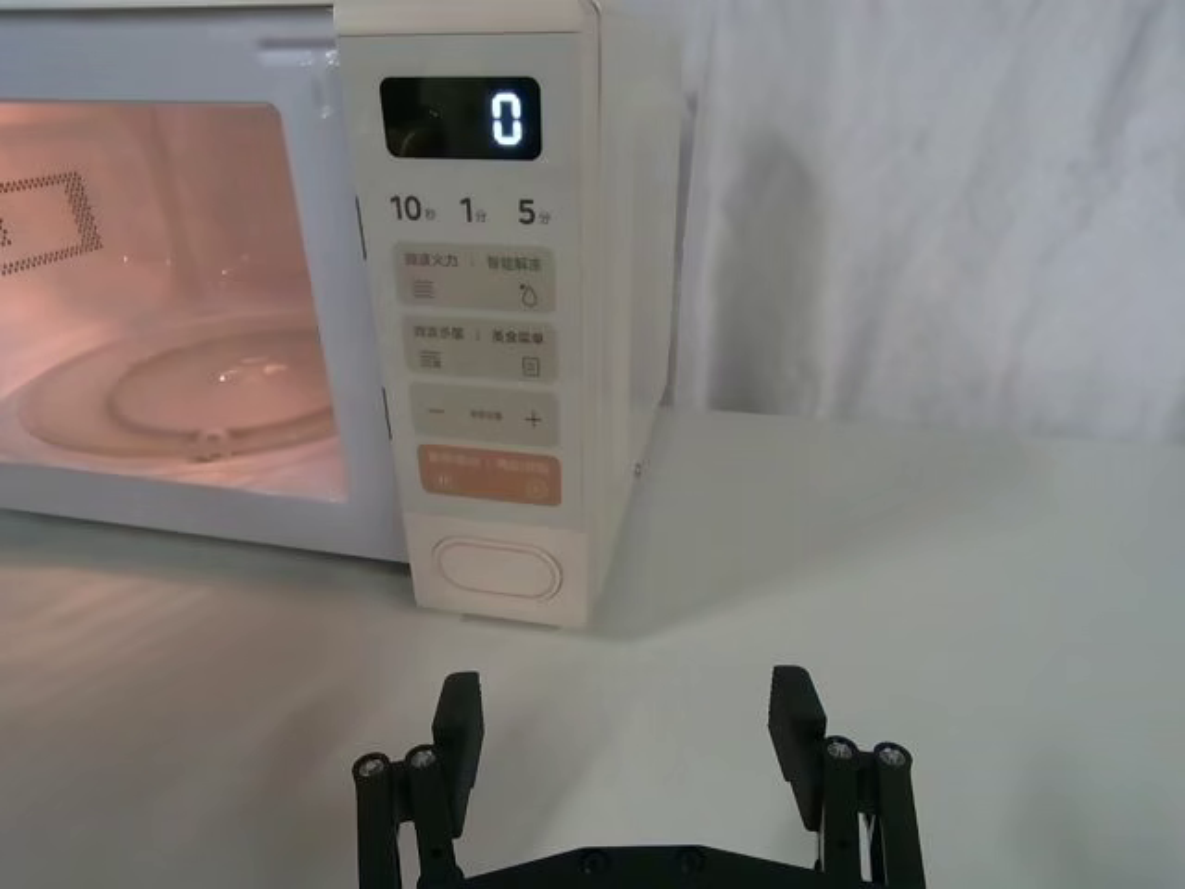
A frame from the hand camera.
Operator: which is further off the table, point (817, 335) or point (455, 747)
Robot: point (455, 747)
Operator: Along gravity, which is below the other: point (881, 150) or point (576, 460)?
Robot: point (576, 460)
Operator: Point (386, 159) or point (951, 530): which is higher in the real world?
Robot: point (386, 159)
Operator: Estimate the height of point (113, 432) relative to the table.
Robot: ~1.9 inches
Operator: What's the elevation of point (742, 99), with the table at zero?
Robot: ~8.3 inches
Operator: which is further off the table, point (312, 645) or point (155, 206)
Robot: point (155, 206)
